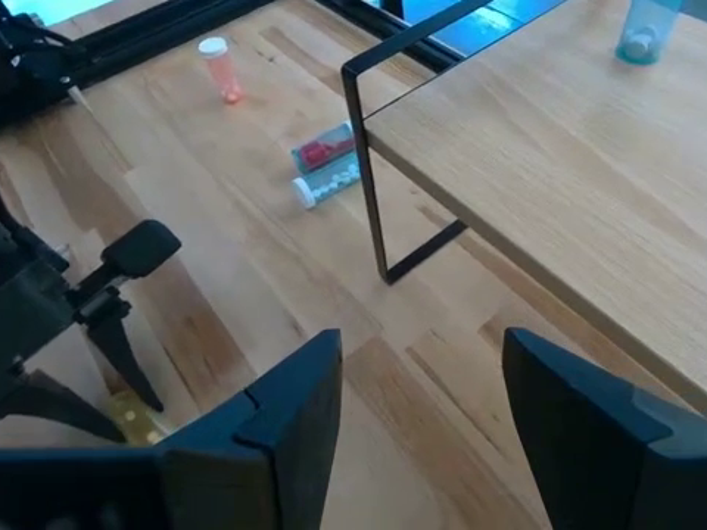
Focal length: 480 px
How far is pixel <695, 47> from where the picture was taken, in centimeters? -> 24 cm
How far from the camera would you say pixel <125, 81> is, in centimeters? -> 57 cm
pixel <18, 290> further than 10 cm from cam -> Yes
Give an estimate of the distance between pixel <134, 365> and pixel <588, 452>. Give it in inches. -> 12 in
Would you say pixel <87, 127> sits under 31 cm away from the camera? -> No
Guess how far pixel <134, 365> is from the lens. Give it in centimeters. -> 32 cm
